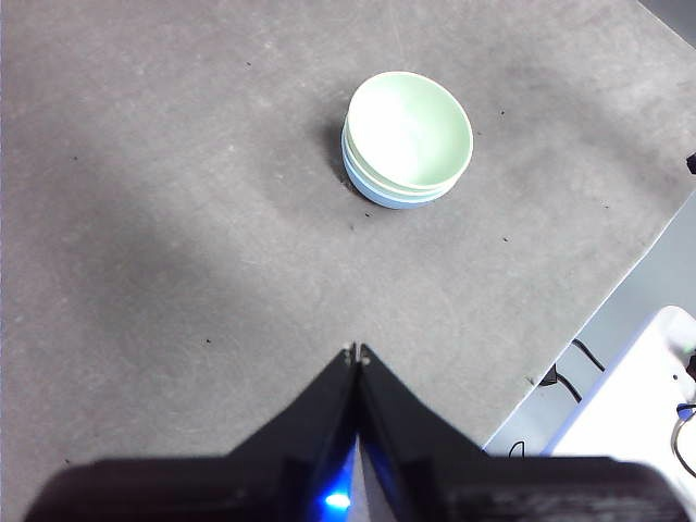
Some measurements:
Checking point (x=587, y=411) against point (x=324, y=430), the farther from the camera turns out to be point (x=587, y=411).
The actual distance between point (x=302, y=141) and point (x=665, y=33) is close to 0.632 m.
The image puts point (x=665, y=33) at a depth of 0.785 m.
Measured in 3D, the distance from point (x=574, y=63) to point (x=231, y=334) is 0.614 m.
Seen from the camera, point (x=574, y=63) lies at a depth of 0.719 m.
